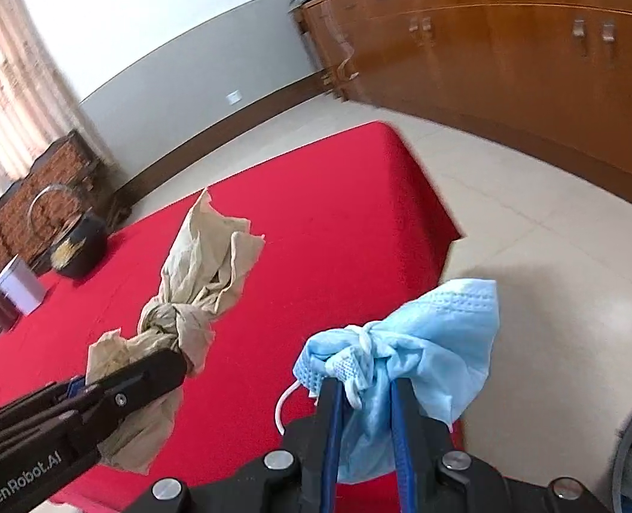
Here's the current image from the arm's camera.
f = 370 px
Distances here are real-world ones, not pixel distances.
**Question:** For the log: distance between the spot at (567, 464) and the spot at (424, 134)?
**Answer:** 139 centimetres

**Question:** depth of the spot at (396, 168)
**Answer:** 41 centimetres

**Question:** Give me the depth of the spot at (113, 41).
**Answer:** 204 centimetres

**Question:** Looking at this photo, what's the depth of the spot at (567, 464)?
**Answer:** 42 centimetres

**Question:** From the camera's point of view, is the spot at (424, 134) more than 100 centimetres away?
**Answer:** Yes

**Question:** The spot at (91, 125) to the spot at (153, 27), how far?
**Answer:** 84 centimetres

